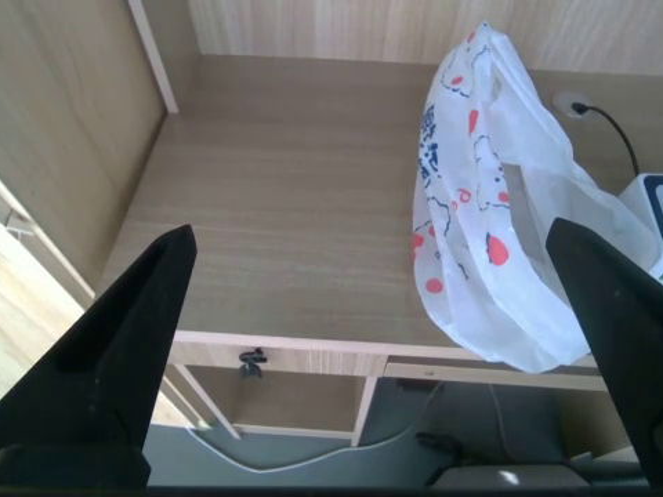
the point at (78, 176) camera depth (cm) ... 45.2
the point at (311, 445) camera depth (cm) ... 100.3
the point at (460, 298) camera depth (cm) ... 40.9
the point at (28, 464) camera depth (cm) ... 6.3
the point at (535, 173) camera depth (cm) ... 53.2
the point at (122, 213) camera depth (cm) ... 53.6
